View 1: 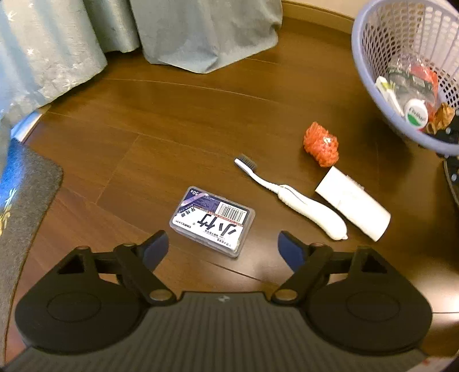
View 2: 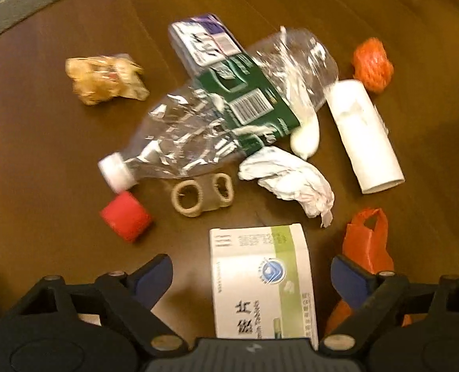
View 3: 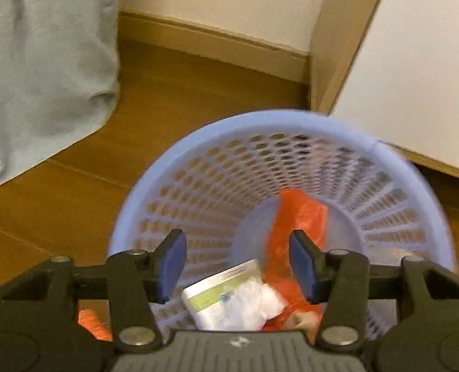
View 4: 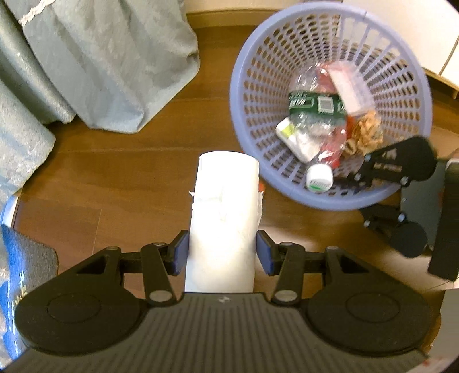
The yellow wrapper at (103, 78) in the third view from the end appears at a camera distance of 0.216 metres.
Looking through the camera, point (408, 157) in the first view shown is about 0.272 metres away.
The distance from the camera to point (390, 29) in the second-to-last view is 0.390 metres.
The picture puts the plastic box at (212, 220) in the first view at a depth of 0.245 metres.
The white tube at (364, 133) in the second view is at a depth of 0.195 metres.
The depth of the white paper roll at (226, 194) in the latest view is 0.131 metres.
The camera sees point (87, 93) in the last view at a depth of 0.340 metres.
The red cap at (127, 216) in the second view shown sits 0.180 metres from the camera.
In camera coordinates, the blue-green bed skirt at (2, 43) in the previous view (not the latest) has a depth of 0.336 metres.
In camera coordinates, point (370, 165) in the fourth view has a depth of 0.191 metres.
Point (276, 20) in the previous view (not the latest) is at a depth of 0.649 metres.
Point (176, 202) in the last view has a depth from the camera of 0.382 metres.
